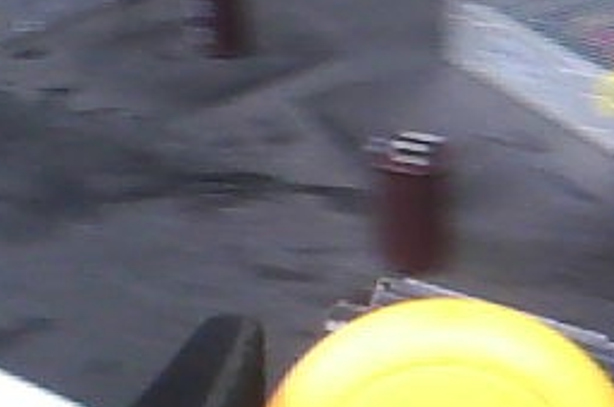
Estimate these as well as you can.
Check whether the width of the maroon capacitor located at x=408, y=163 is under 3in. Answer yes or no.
yes

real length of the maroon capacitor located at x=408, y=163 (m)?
0.057m

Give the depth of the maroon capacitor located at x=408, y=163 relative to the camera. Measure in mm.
463mm

